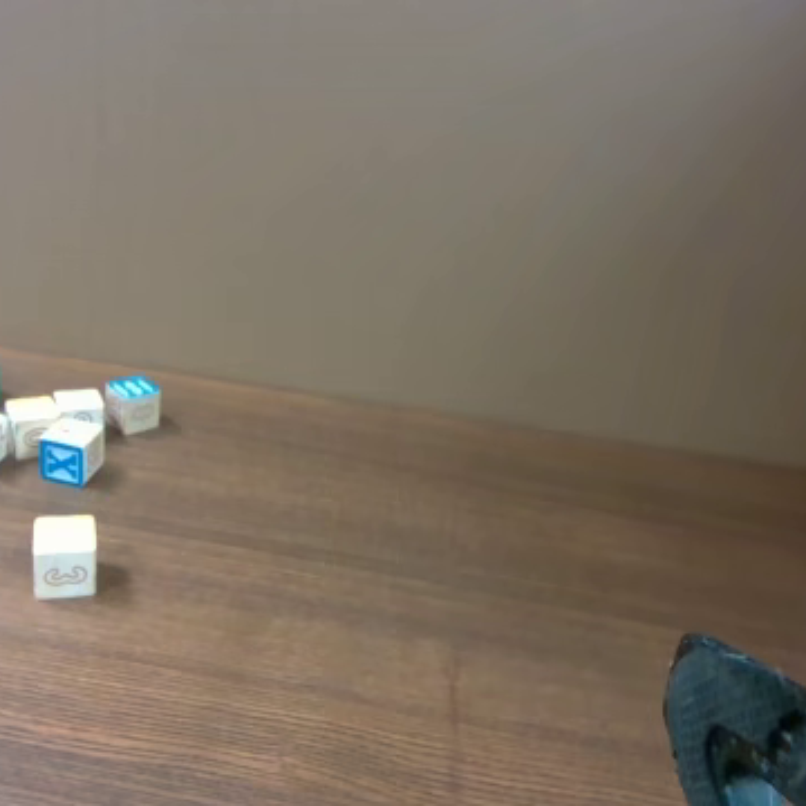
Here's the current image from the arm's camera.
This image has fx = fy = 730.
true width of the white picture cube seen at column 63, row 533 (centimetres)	3
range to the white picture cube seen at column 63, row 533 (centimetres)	37
